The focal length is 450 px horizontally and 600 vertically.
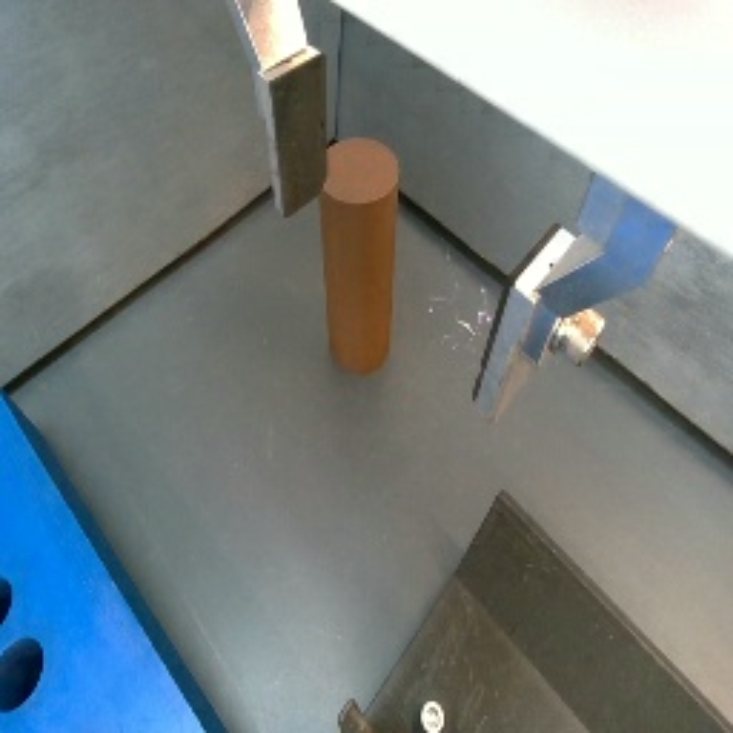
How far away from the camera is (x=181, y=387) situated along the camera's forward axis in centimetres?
28.4

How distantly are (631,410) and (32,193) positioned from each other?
38.6 cm

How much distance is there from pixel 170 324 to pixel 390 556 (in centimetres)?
19.0

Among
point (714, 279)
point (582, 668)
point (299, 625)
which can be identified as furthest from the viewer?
point (714, 279)

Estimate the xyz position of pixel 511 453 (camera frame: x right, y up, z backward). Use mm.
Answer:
(89, -37, -261)

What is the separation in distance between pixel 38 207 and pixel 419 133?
0.27 metres

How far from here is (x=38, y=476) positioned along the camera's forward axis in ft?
0.66

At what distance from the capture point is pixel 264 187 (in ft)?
1.18

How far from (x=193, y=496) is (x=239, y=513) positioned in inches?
1.11

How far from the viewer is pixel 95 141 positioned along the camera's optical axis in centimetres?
29.4

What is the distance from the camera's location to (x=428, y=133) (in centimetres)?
34.2

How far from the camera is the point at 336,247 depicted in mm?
229

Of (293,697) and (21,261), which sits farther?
(21,261)

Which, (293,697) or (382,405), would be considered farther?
(382,405)

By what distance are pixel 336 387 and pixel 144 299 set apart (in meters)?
0.15

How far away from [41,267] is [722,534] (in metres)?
0.42

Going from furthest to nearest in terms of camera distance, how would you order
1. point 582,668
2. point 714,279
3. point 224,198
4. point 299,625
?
point 224,198 → point 714,279 → point 299,625 → point 582,668

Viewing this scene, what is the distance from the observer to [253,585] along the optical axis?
228 mm

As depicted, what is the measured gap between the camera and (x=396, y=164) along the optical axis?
0.719 feet

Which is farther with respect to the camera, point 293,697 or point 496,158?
point 496,158

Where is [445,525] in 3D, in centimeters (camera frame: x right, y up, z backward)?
(4.7, -6.3, -24.2)

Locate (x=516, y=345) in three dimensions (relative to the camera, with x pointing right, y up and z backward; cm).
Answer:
(4.0, 0.5, -11.3)

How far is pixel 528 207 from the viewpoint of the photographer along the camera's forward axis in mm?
305
